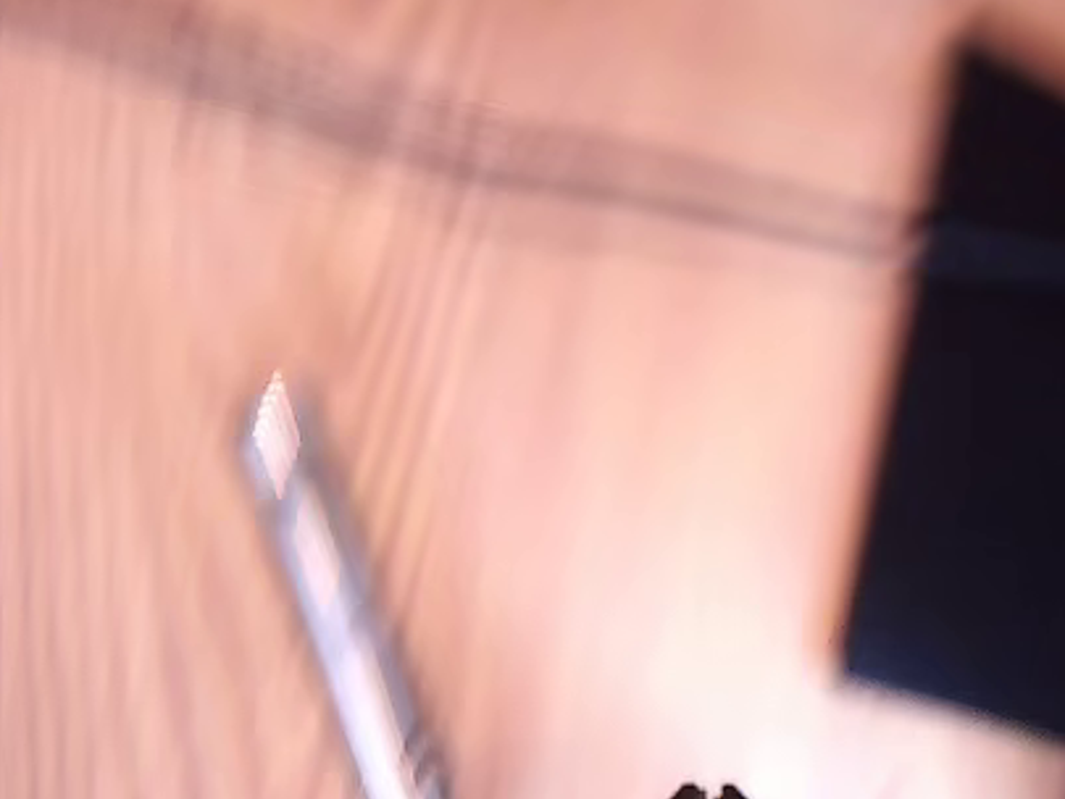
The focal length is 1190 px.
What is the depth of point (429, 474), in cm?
24.7
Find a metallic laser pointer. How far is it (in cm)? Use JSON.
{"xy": [398, 766], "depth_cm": 24.3}
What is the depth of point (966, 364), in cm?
31.1
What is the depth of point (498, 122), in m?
0.257
